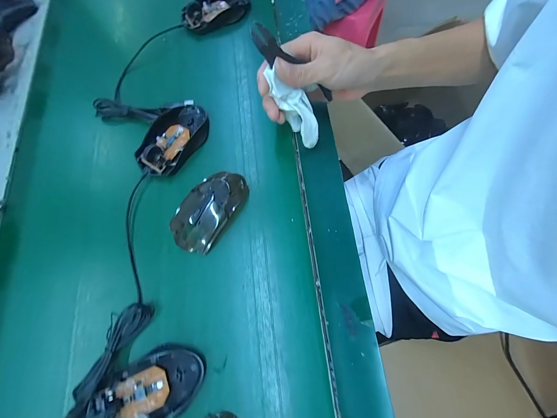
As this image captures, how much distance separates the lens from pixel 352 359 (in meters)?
0.25

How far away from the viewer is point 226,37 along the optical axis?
1.270ft

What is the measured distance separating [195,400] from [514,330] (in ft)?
1.47

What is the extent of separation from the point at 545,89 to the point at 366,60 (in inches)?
5.90

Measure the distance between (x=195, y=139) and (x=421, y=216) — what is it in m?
0.35

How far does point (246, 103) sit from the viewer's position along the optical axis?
349mm

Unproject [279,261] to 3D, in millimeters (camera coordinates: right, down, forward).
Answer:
(2, 62, 283)

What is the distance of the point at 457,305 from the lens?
377 millimetres

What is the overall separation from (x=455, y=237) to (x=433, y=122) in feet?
3.00

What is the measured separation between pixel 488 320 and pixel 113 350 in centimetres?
50.3

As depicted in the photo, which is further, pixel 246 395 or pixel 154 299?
pixel 154 299

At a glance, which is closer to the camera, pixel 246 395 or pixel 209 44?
pixel 246 395

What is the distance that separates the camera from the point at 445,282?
386 millimetres

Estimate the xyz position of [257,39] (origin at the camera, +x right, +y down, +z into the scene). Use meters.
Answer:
(-0.019, -0.159, 0.226)

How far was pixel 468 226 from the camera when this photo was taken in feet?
1.16

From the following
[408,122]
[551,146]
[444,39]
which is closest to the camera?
[551,146]

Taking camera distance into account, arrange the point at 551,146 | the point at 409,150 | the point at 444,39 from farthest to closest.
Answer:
the point at 409,150 → the point at 444,39 → the point at 551,146

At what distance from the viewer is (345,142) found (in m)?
0.77

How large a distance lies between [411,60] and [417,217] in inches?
8.58

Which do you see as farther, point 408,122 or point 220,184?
point 408,122

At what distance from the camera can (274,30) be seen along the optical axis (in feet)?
1.27

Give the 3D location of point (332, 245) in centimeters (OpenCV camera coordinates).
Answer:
(6.4, 4.3, 28.6)

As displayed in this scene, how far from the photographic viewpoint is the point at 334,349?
25.3 cm
